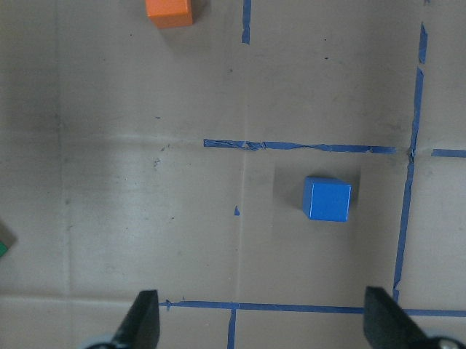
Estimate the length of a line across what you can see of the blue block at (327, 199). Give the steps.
True span ≈ 6.1 cm
Opposite edges: (303, 197), (348, 201)
Apparent span = √((348 − 303)² + (201 − 197)²) = 45 px
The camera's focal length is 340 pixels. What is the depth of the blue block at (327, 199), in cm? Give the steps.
Distance from the camera = focal length × true span ÷ apparent span = 340 × 6.1 ÷ 45 = 46.1 cm
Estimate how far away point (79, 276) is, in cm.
49.9
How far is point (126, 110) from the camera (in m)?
0.465
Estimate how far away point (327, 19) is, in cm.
44.7
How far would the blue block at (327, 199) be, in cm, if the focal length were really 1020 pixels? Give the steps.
Distance from the camera = focal length × true span ÷ apparent span = 1020 × 6.1 ÷ 45 = 138.3 cm
